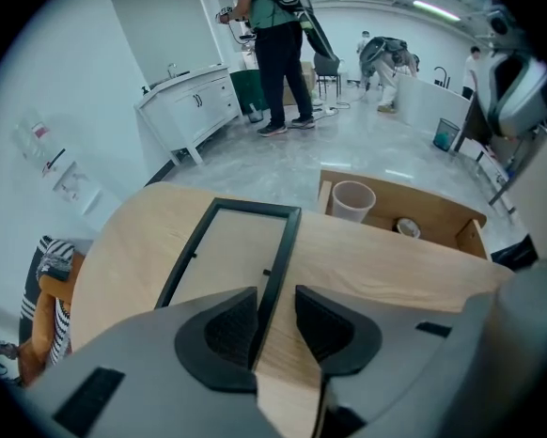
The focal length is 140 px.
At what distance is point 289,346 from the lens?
0.270ft

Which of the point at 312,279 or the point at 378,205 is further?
the point at 378,205

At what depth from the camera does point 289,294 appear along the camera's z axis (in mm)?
105

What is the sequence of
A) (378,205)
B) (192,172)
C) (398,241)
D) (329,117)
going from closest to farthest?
(398,241) < (378,205) < (192,172) < (329,117)

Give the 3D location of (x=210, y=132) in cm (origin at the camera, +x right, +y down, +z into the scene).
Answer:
(-63.3, -86.8, 122.4)

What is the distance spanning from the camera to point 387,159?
794 millimetres

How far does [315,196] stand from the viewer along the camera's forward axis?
0.724 m

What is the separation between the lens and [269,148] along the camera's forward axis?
1105mm

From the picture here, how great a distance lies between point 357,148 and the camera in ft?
2.971

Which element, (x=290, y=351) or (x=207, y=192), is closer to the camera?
(x=290, y=351)

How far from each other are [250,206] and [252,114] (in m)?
1.939

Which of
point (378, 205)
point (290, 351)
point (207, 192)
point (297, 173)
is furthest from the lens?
point (297, 173)

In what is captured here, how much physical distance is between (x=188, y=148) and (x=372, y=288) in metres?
1.494

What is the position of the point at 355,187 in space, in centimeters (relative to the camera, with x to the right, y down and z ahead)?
(13.9, -5.4, 21.7)

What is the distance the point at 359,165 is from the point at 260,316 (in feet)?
3.254

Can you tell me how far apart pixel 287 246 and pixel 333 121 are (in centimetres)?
164.1

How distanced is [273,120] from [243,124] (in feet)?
1.957

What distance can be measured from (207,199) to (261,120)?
1.826 metres

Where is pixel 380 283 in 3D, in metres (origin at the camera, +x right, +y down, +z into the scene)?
(0.088, 0.053, 0.094)

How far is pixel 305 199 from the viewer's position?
72.2 centimetres

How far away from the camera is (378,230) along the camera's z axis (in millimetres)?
120

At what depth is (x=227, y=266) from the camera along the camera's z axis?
0.410 feet

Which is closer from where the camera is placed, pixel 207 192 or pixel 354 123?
pixel 207 192
